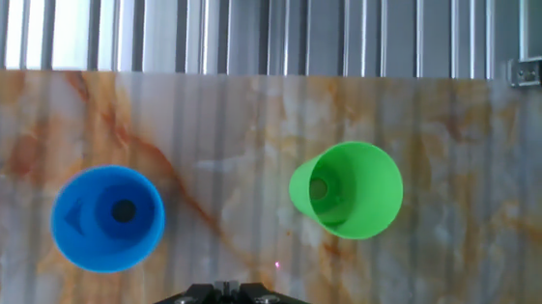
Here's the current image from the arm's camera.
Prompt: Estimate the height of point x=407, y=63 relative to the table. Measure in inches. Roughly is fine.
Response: 0 in

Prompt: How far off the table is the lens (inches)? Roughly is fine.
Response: 16 in

